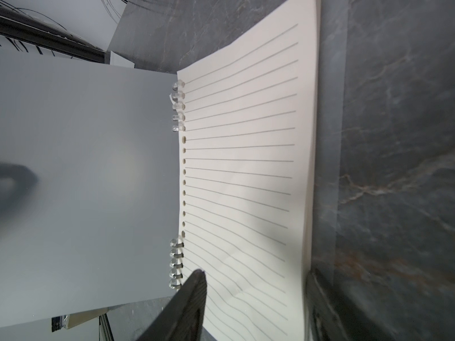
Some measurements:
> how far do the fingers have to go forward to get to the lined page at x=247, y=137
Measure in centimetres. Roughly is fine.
6 centimetres
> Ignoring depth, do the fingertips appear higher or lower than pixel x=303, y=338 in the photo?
higher
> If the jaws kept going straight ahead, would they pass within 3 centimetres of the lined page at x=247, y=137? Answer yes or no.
no
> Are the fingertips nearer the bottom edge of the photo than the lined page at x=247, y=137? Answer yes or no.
yes
